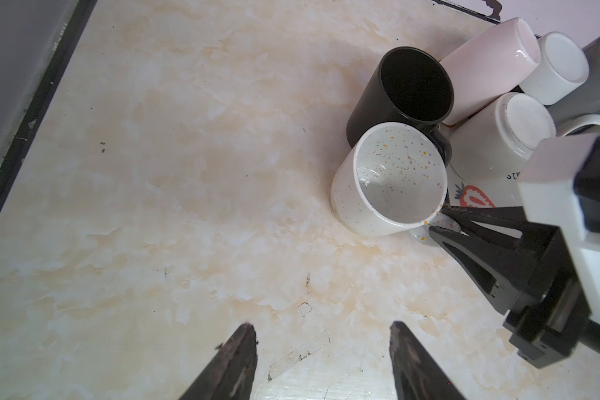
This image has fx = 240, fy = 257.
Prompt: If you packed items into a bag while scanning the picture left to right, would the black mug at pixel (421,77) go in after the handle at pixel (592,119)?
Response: no

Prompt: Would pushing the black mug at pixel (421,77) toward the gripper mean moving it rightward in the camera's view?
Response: no

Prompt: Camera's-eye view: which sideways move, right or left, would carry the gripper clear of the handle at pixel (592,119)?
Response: left

